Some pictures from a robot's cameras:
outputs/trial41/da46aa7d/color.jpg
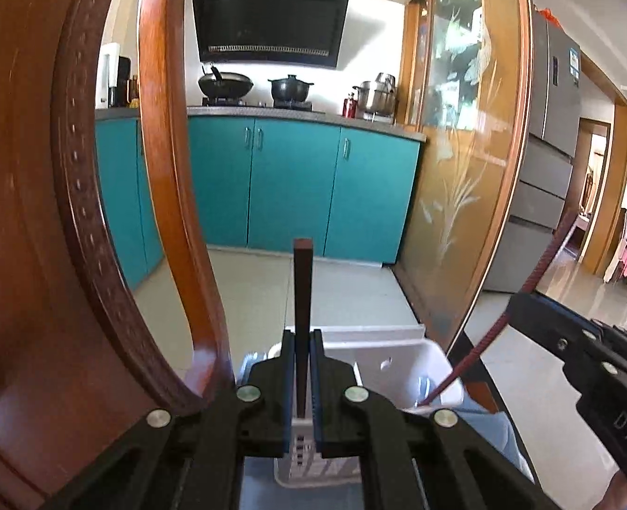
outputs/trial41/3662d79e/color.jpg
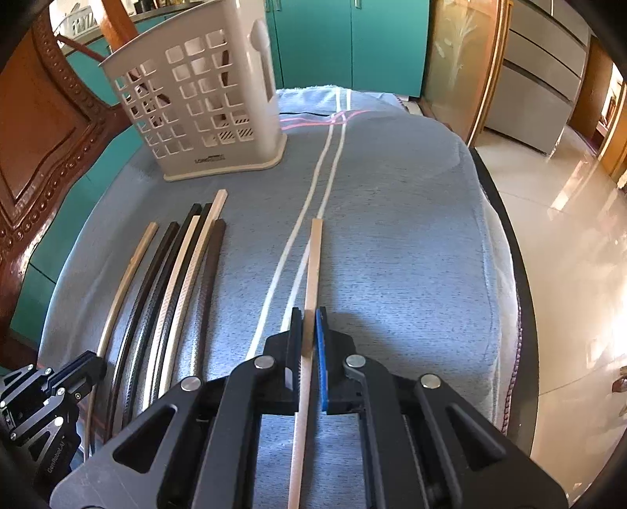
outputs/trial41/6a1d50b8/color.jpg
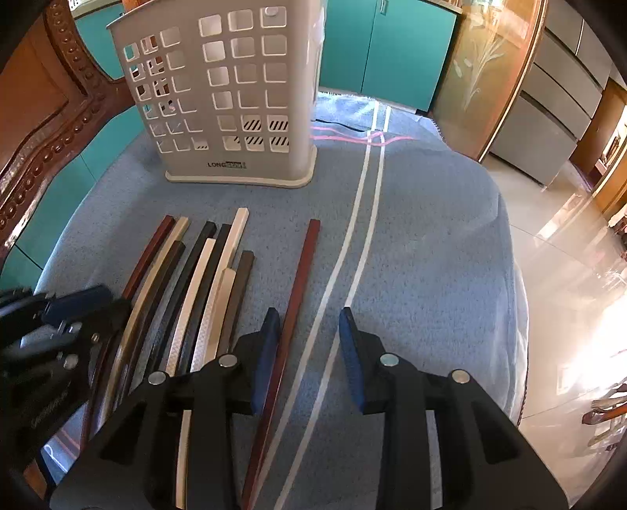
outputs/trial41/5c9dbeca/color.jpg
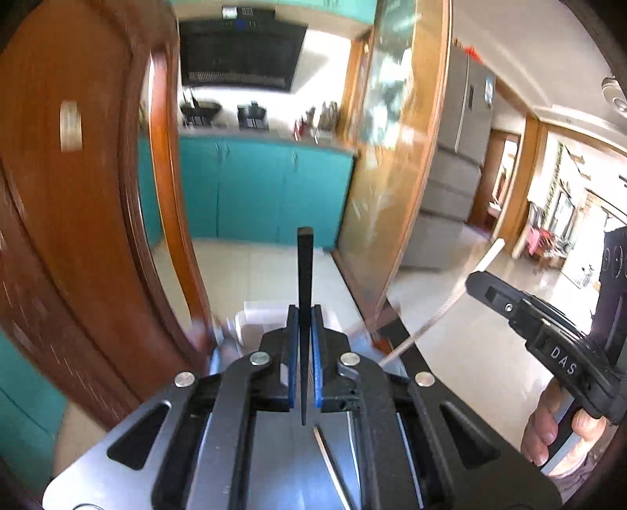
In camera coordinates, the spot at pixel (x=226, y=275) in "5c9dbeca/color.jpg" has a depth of 1.38 m.
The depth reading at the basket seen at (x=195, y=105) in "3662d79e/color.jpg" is 0.15 m.
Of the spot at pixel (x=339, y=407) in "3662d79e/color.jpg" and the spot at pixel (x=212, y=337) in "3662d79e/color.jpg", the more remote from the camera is the spot at pixel (x=212, y=337) in "3662d79e/color.jpg".
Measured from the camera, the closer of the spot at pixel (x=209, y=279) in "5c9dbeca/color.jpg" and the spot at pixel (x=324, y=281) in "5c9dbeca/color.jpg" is the spot at pixel (x=209, y=279) in "5c9dbeca/color.jpg".
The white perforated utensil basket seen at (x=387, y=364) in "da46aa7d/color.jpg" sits 0.24 m from the camera.
